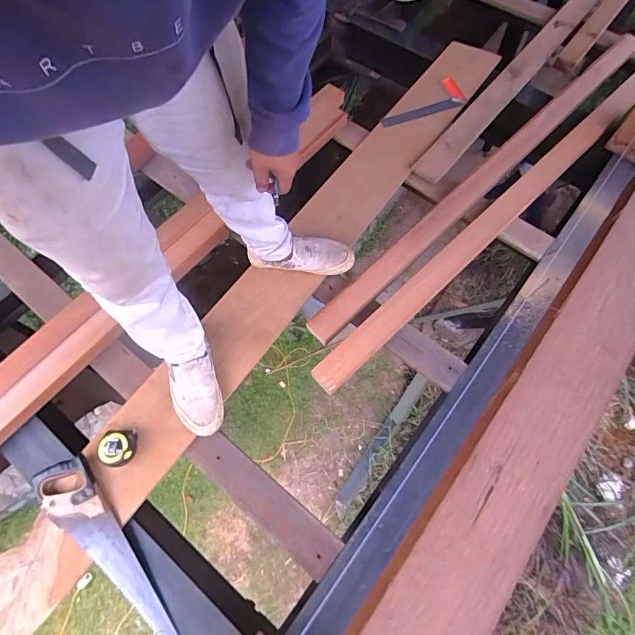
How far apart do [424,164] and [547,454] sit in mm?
1100

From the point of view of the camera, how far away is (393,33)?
1588 millimetres

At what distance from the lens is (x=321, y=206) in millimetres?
1203

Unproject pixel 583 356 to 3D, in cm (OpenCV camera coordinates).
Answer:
(23.1, 3.3, 35.1)

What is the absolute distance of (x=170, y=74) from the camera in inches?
11.89

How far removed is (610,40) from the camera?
1.49 m

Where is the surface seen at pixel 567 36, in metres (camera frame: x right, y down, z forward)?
(0.918, -1.032, 1.463)

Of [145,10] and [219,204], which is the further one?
[219,204]

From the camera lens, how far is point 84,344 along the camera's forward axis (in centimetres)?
102.1

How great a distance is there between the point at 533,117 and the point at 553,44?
0.39 m

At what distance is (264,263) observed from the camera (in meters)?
1.07

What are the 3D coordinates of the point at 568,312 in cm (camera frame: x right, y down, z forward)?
(22.6, -0.5, 36.4)

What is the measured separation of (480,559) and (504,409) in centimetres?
11.3

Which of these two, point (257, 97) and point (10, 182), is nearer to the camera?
point (10, 182)

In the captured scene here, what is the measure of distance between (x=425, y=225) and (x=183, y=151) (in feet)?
2.34

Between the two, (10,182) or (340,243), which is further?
(340,243)

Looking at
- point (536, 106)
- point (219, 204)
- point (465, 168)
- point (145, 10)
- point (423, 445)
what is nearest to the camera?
point (145, 10)

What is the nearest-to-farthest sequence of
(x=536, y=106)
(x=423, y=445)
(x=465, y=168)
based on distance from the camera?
(x=423, y=445) → (x=465, y=168) → (x=536, y=106)

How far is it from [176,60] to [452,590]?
1.383 feet

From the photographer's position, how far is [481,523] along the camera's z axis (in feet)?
0.98

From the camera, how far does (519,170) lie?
1281 mm

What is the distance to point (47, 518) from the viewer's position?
0.87m

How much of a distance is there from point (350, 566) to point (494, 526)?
0.66 metres
